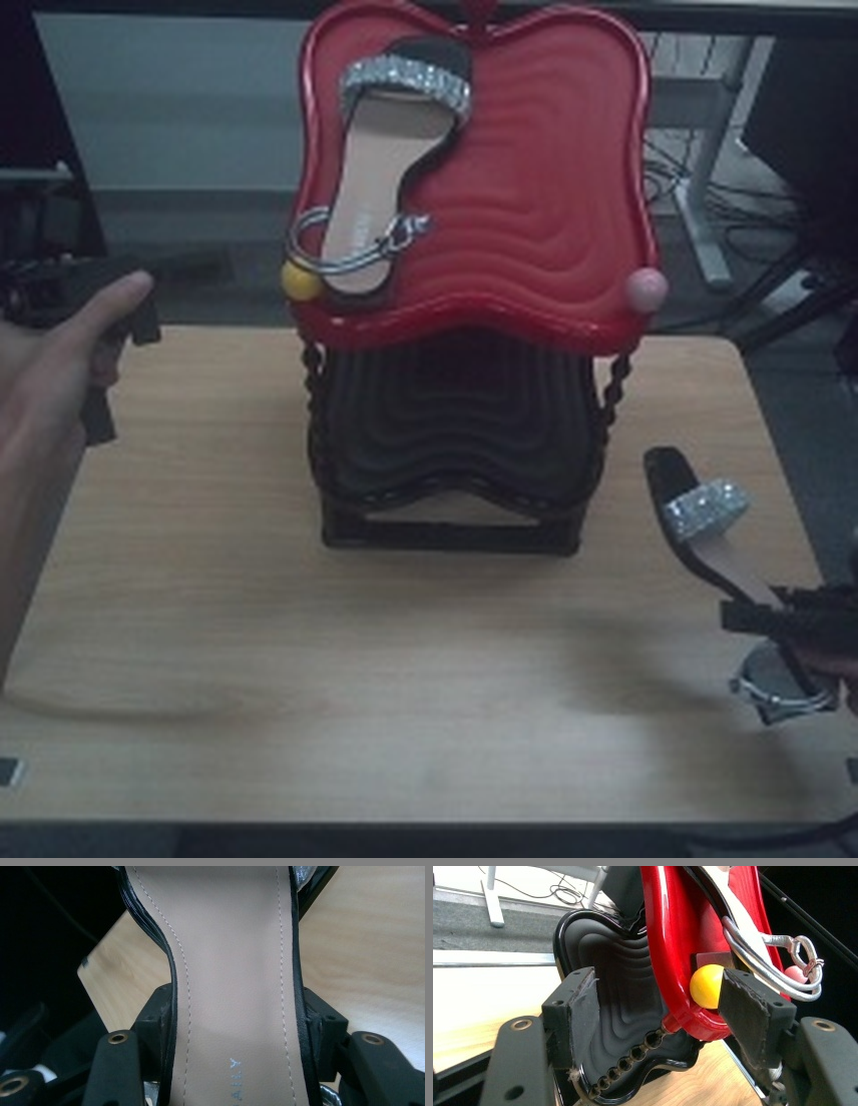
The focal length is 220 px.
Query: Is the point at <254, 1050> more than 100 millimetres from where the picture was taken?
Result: No
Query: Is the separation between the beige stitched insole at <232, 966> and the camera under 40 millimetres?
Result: No
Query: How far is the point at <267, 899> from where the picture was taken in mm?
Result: 83
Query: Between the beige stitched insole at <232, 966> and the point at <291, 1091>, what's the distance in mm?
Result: 46
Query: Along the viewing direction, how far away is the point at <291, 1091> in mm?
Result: 65
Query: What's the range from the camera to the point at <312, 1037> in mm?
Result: 73
